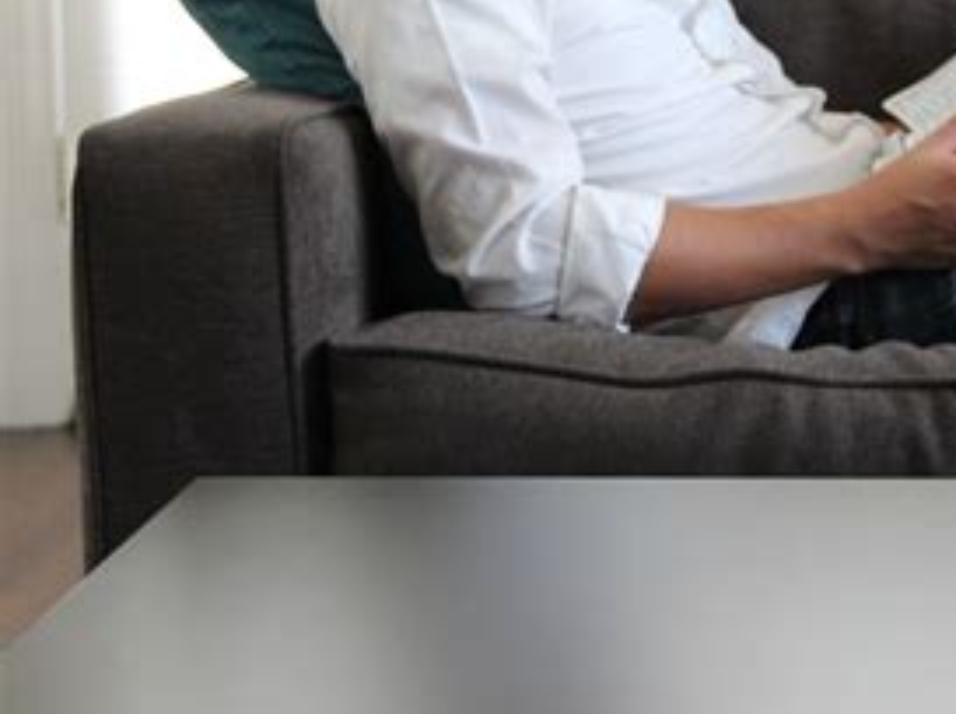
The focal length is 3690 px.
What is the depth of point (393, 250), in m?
2.742
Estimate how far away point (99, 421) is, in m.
2.543
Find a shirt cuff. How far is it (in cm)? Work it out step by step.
Location: (607, 253)
Edges: (586, 320), (625, 194)
Span in pixels = √((625 - 586)² + (320 - 194)²) = 132 px
True span ≈ 9.4 cm
Distance from the camera = focal length · true span / span in pixels = 3690 · 9.4 / 132 = 262.8 cm
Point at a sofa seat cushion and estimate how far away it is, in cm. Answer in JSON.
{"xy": [835, 407], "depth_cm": 251.2}
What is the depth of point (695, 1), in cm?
296.1
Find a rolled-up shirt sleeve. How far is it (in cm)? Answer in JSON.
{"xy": [474, 92], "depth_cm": 260.0}
